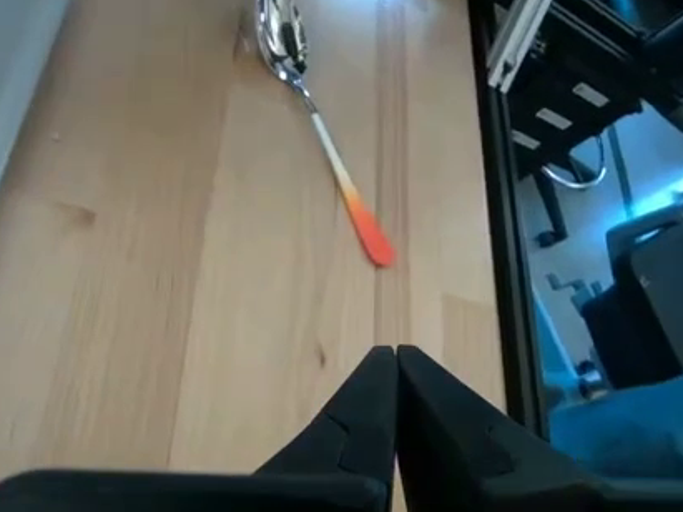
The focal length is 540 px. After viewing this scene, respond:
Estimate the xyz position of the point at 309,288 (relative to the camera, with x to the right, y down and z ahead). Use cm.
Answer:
(-1.6, 1.6, 27.0)

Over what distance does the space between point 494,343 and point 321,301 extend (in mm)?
120

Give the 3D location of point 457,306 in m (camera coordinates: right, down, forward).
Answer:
(0.069, 0.030, 0.321)

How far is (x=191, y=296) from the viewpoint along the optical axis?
0.774 ft

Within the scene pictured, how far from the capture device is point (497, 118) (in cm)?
42.0

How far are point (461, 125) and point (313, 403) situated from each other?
24.5 cm

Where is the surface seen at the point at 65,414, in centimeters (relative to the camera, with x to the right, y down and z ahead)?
(-10.0, 5.8, 19.2)

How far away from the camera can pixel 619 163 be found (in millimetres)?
1815

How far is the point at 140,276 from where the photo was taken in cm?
22.7

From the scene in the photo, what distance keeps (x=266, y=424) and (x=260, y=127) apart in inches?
6.18

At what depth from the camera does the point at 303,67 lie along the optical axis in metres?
0.327

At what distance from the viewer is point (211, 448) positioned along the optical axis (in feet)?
0.705

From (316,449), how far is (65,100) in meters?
0.233

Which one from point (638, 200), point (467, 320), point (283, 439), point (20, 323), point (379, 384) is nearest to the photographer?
point (379, 384)

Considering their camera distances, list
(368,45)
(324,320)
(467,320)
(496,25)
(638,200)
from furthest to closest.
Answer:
(638,200) → (496,25) → (368,45) → (467,320) → (324,320)

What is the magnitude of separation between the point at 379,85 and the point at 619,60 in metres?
0.296

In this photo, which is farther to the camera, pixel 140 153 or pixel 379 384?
pixel 140 153

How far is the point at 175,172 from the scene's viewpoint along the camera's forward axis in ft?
0.840

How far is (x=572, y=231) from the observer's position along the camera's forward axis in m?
1.547

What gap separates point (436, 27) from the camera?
0.433m

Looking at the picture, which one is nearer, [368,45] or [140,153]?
[140,153]

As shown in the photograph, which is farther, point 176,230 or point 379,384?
point 176,230

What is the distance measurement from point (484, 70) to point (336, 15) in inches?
5.57
